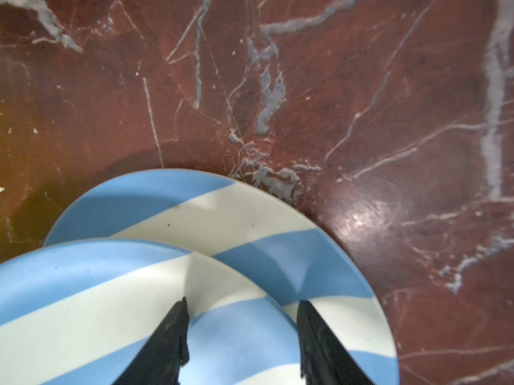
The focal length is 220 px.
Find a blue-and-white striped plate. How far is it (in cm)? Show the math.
Position in the image: (192, 210)
Endpoints: (89, 190), (384, 315)
Apparent span = sqrt((384 - 89)**2 + (315 - 190)**2) = 320 px
Real span ~ 14.5 cm
Distance = focal length * real span / apparent span = 220 * 14.5 / 320 = 10.0 cm
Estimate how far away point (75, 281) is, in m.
0.099
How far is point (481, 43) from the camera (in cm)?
7.4
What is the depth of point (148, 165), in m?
0.110
